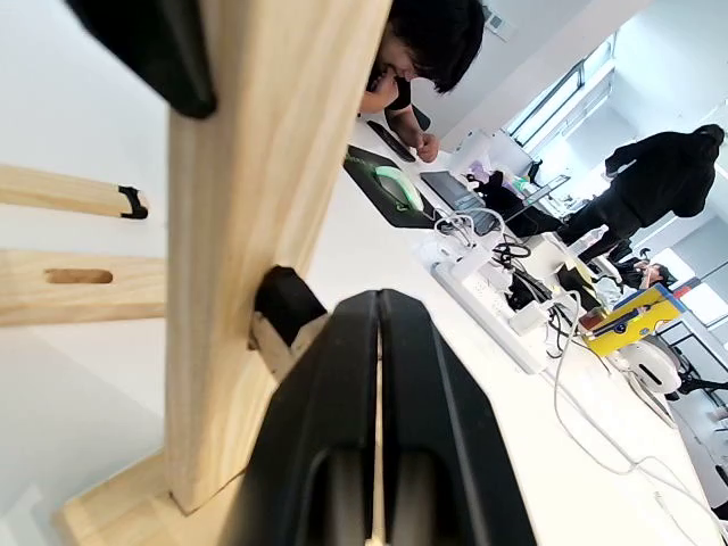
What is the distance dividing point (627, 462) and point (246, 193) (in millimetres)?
550

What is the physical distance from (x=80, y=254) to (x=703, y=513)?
29.91 inches

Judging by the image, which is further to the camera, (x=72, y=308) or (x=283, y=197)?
(x=72, y=308)

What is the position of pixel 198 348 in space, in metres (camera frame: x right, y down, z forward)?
(-0.046, 0.016, 0.092)

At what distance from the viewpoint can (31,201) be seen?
0.638ft

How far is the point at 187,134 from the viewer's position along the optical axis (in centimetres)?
6.4

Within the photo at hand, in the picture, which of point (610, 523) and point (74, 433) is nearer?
point (74, 433)

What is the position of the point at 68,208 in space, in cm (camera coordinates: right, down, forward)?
(-18.1, -4.8, 20.6)

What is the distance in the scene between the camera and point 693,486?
19.89 inches

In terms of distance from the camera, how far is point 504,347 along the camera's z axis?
0.433 m

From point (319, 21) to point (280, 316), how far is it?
0.064 m

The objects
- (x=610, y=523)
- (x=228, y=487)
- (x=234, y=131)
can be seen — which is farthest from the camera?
(x=610, y=523)

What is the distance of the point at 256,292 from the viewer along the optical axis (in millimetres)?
93

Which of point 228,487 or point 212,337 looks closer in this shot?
point 212,337

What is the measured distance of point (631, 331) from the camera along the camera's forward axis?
2.370 ft

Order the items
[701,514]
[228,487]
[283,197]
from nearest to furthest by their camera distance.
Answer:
[283,197]
[228,487]
[701,514]

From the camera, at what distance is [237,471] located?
15.6 centimetres

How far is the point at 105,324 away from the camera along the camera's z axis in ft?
0.580

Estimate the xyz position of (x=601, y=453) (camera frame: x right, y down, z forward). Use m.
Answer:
(0.268, 0.192, 0.402)

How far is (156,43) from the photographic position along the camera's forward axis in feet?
0.166

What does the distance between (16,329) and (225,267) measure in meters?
0.149

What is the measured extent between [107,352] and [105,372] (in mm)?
11

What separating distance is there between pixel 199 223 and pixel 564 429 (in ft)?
1.446
